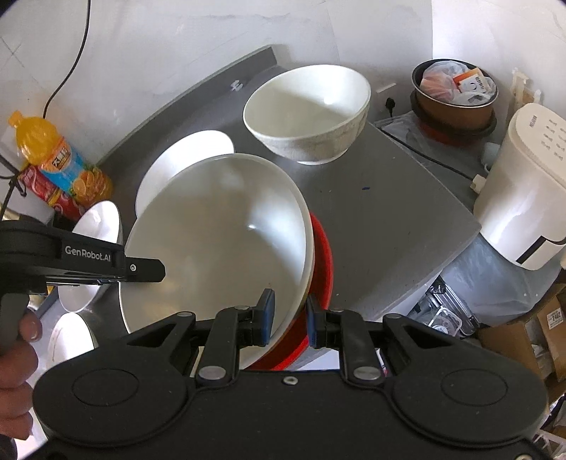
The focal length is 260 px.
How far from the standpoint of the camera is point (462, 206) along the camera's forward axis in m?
0.241

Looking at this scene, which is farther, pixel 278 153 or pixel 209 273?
pixel 278 153

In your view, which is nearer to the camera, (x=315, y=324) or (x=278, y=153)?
(x=315, y=324)

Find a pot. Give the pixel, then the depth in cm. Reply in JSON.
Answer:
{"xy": [456, 96], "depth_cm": 45.7}

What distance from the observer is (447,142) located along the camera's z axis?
54.5cm

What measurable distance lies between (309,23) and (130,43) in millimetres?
375

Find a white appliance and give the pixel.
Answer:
[524, 184]

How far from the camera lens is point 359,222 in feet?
0.884

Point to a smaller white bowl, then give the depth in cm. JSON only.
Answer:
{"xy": [308, 113], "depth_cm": 34.5}

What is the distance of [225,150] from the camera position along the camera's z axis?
34.8 centimetres

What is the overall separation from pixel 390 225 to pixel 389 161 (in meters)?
0.087

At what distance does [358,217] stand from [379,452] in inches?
9.97

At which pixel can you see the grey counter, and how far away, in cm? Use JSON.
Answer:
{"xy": [389, 212], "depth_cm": 26.4}

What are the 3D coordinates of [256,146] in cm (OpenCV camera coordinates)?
(-4.9, -13.0, 36.9)

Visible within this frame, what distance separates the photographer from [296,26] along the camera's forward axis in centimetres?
43.5

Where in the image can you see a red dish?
[322,255]

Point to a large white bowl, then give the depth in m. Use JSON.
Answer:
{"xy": [219, 241], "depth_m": 0.204}

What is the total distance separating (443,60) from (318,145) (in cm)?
58.2

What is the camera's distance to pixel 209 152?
37.8cm

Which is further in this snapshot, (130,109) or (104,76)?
(130,109)

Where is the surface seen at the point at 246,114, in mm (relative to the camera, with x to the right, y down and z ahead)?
(-53, -145, 289)

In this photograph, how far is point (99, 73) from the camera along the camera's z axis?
31.7 cm

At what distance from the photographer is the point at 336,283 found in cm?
24.7
